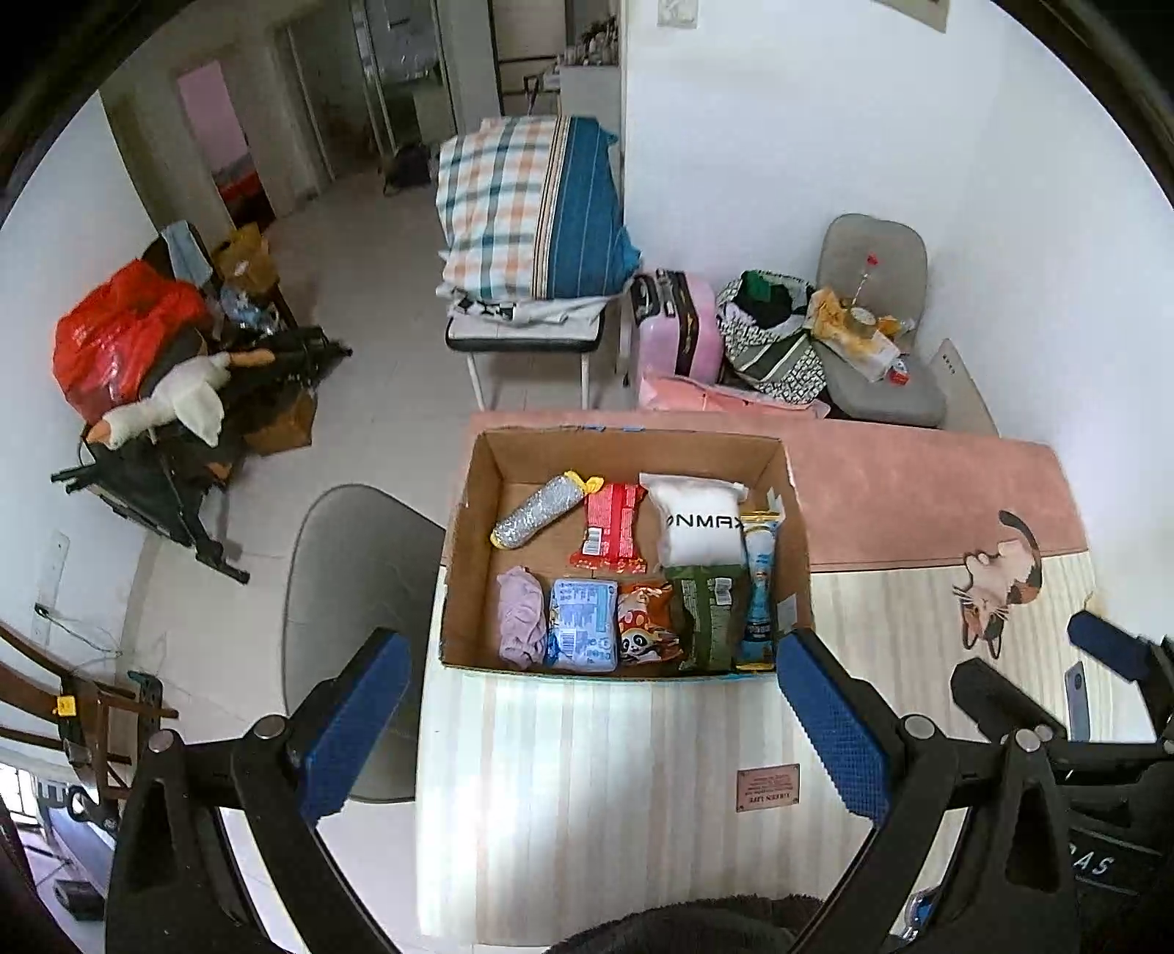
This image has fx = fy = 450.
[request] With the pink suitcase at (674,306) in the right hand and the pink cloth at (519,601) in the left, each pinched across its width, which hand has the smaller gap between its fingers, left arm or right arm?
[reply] left arm
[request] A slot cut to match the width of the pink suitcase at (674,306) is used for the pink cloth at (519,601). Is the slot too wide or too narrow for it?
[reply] too wide
